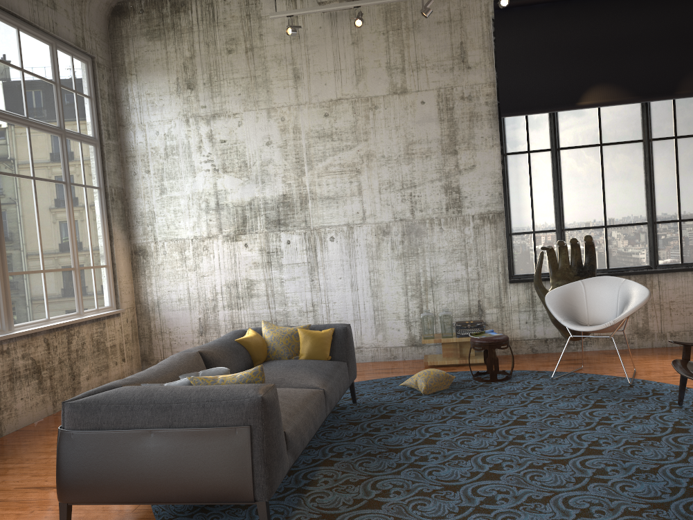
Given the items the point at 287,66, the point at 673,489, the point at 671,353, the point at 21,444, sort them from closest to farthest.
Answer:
the point at 673,489
the point at 21,444
the point at 671,353
the point at 287,66

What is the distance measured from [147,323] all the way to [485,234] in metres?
4.84

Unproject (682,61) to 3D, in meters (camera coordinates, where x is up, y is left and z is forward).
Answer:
(2.41, -4.08, 7.55)

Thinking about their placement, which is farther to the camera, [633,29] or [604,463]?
[633,29]

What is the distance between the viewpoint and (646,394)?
221 inches

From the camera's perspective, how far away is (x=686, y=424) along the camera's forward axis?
4679mm

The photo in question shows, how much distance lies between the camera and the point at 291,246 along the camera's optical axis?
836 cm

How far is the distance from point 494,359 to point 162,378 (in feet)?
12.2

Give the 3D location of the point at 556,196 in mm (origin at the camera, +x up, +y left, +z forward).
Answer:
(815, -2700, 7903)

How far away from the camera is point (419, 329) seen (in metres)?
8.13

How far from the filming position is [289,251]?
329 inches

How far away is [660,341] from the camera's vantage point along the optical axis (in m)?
7.70

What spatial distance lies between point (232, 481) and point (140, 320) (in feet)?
19.5

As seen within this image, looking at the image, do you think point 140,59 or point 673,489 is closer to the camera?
point 673,489

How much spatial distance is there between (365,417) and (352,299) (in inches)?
111

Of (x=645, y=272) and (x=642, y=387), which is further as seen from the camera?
(x=645, y=272)

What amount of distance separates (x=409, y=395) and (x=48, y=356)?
13.0 feet

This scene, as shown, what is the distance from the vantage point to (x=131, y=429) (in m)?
3.36

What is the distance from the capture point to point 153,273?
8.66 m

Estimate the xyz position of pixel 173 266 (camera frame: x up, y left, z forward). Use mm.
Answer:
(-89, 2427, 8609)

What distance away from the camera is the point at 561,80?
25.5 ft

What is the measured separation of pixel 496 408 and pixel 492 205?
10.5 feet

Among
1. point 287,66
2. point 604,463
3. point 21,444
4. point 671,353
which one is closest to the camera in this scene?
point 604,463
